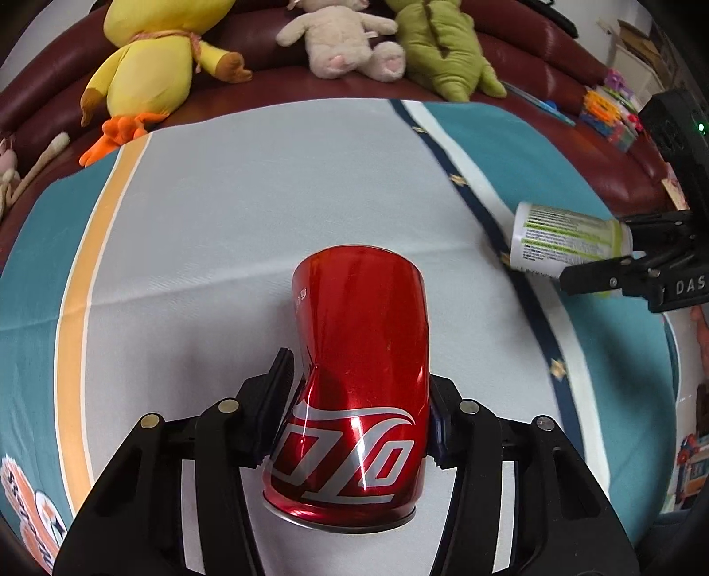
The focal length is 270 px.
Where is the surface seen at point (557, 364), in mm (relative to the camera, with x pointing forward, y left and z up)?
(142, -145, -53)

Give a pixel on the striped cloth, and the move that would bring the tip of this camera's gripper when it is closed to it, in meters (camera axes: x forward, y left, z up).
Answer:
(248,212), offset (0.050, 0.070, 0.088)

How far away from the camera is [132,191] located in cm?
19.2

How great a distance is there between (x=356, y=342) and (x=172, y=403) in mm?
115

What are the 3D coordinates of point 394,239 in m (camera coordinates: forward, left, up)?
(0.178, -0.031, 0.032)

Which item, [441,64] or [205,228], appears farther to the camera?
[441,64]

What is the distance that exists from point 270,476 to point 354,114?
31.7 centimetres

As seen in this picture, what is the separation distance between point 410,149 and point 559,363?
0.224 m

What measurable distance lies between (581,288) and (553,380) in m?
0.063

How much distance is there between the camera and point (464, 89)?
1.492 ft

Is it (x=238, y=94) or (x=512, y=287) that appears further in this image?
(x=238, y=94)

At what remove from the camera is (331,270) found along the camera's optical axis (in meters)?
0.093

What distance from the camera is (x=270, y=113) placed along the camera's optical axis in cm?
25.5

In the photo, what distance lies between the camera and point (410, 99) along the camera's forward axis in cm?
40.3

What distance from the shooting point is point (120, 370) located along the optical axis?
0.391 feet

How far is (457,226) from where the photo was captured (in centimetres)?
18.9

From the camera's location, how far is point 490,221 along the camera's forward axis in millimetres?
196

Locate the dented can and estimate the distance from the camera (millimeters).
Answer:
[359,354], 76 millimeters

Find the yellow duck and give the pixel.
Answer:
(146,71)

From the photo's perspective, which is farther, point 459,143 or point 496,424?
point 459,143
